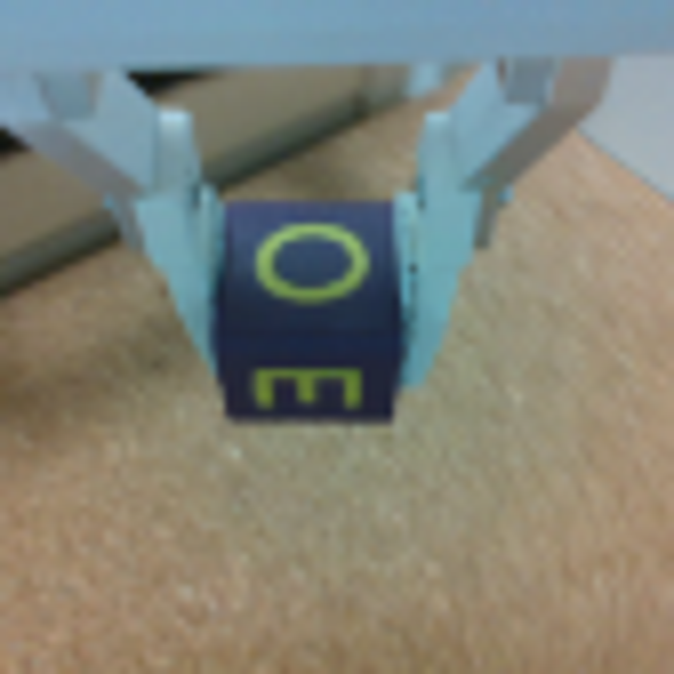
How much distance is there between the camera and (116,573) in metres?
0.346

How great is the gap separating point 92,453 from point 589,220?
288mm

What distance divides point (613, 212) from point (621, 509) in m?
0.180

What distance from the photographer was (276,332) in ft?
0.543

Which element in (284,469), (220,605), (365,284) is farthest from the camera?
(284,469)

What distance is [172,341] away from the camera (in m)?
0.412

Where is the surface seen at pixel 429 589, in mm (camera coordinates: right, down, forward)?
(34, 103, 347)

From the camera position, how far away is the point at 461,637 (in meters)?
0.336

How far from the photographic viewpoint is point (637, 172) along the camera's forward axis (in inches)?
19.16

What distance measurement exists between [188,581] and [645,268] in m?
0.281

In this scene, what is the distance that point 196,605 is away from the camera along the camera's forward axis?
340 millimetres

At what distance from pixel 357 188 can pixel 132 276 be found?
13.4 centimetres

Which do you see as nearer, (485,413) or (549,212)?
(485,413)

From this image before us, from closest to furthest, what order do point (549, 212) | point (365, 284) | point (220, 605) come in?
point (365, 284), point (220, 605), point (549, 212)

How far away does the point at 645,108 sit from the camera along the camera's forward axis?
1.683 ft

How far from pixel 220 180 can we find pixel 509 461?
0.230 metres

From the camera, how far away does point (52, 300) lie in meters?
0.422

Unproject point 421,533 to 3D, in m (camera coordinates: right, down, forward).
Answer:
(0.032, 0.084, 0.361)

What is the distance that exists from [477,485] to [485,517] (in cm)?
1.5

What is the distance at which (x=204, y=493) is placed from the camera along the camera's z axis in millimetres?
368

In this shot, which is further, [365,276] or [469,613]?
[469,613]

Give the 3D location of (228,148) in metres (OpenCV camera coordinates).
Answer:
(-0.065, -0.106, 0.472)

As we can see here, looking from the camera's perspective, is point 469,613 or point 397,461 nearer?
point 469,613
